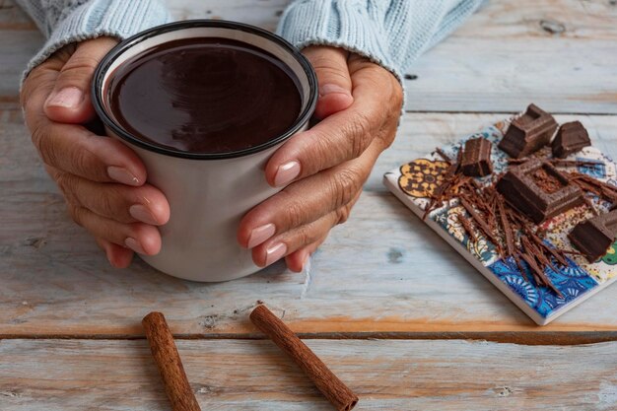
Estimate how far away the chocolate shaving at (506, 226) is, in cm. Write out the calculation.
Opposite edges: (500, 198), (512, 254)
True span ≈ 2.9 cm
Span in pixels = √((512 - 500)² + (254 - 198)²) = 57 px
Focal length ≈ 1040 px
Depth = focal length · true span / span in pixels = 1040 · 2.9 / 57 = 52.9 cm
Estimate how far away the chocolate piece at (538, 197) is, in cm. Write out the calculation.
Opposite edges: (510, 167), (563, 212)
True span ≈ 3.6 cm
Span in pixels = √((563 - 510)² + (212 - 167)²) = 70 px
Depth = focal length · true span / span in pixels = 1040 · 3.6 / 70 = 53.5 cm
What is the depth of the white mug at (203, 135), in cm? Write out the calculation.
Opposite edges: (203, 19), (203, 281)
True span ≈ 11.7 cm
Span in pixels = 281 - 19 = 262 px
Depth = focal length · true span / span in pixels = 1040 · 11.7 / 262 = 46.4 cm
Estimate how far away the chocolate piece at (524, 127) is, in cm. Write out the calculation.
Opposite edges: (542, 109), (512, 157)
True span ≈ 3.2 cm
Span in pixels = √((542 - 512)² + (157 - 109)²) = 57 px
Depth = focal length · true span / span in pixels = 1040 · 3.2 / 57 = 58.4 cm
